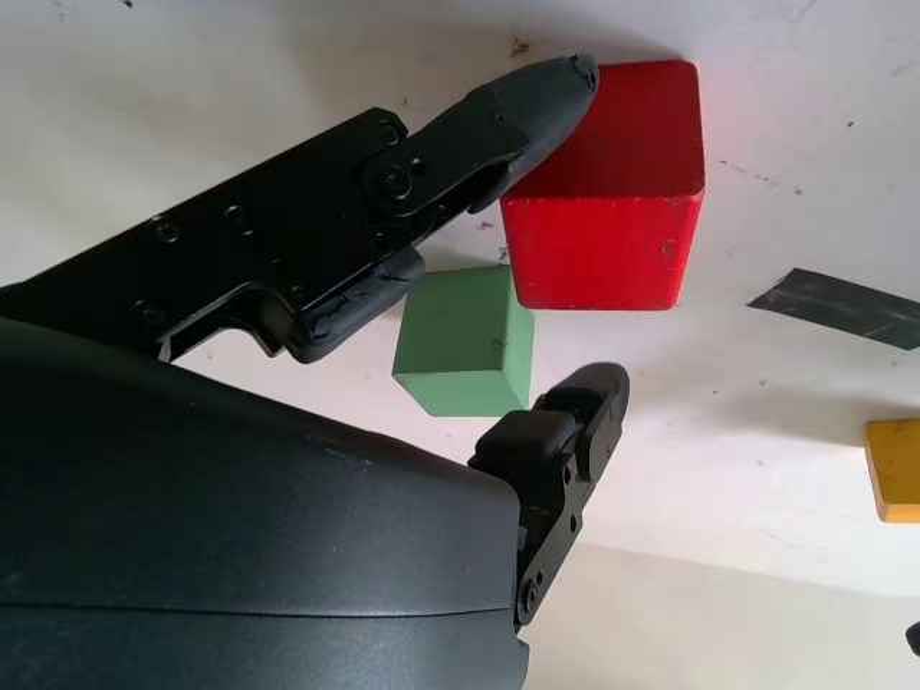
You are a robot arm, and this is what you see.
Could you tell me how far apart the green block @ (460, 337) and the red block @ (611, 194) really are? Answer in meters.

0.103

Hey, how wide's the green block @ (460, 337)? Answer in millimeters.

60

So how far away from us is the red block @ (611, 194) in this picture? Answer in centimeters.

12.7

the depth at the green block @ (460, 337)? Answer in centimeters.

21.9

